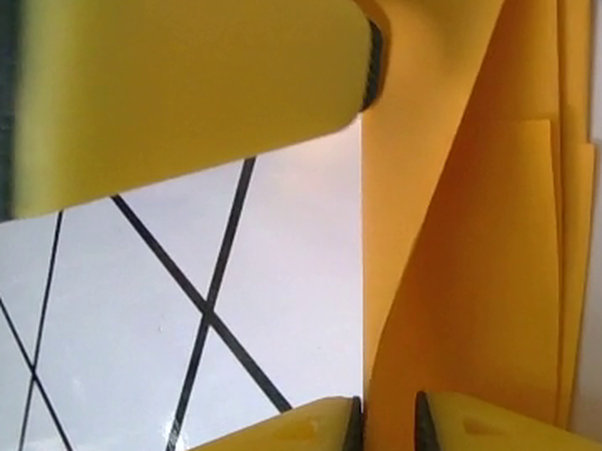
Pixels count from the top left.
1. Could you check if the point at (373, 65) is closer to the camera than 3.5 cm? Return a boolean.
False
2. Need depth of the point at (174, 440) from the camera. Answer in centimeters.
18.7 cm
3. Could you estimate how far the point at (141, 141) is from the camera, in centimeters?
6.5 cm
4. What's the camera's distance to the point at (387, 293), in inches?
4.3 in
